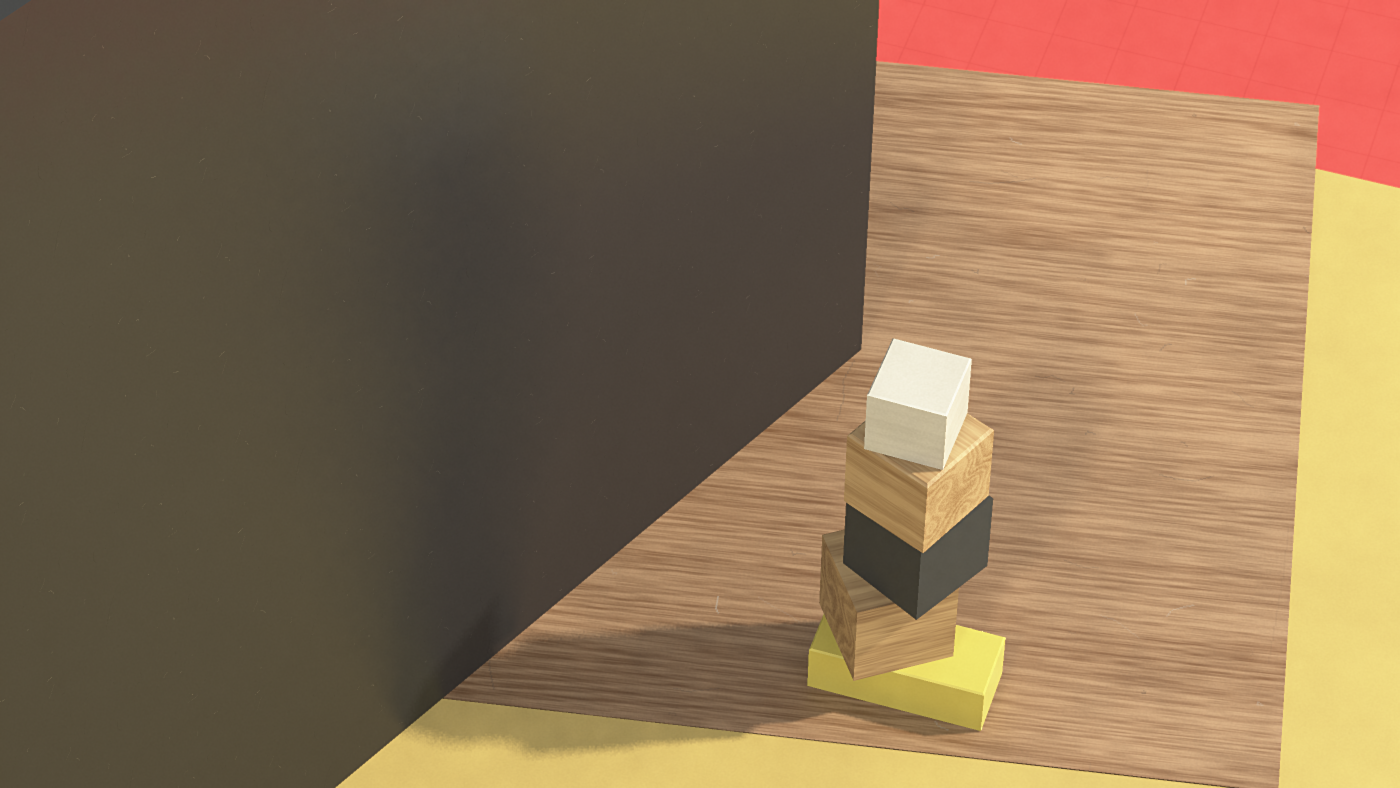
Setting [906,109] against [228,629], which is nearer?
[228,629]

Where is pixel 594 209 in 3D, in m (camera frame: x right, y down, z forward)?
(-0.032, -0.056, 1.340)

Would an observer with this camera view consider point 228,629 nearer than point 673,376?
Yes

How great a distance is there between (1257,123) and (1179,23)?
3.911 ft

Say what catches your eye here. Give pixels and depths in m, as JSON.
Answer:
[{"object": "cube", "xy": [917, 403], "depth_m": 1.321}]

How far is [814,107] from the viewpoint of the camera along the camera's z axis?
4.646ft

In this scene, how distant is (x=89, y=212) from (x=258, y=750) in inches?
10.40

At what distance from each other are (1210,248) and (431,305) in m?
0.380

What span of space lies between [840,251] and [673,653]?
0.151 meters

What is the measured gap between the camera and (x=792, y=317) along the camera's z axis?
148.0cm

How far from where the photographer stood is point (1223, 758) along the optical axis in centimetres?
141.2

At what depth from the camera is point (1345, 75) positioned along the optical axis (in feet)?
9.059

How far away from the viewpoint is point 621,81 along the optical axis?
1314 millimetres

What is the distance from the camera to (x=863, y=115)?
4.741 ft

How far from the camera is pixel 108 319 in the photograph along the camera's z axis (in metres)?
1.171

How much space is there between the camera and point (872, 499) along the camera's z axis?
1.358m

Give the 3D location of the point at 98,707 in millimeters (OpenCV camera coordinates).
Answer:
(-174, 91, 1267)

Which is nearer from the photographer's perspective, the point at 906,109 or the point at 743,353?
the point at 743,353
